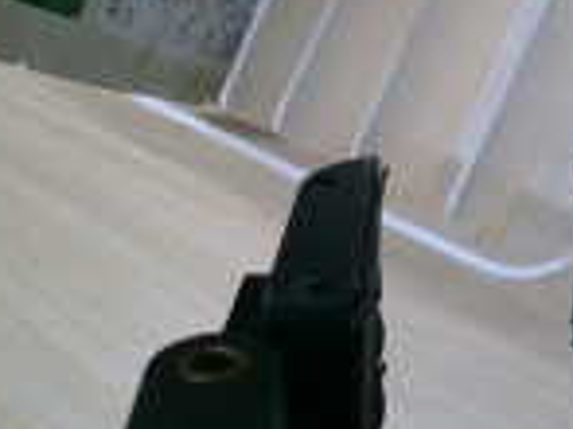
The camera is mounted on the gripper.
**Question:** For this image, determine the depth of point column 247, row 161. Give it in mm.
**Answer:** 307

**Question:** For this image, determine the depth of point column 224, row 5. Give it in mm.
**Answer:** 229

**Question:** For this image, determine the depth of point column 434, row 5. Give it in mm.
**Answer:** 227

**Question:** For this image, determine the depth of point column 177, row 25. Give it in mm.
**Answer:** 215

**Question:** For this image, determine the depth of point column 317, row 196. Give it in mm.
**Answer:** 95

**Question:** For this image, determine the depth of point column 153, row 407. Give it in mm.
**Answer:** 67

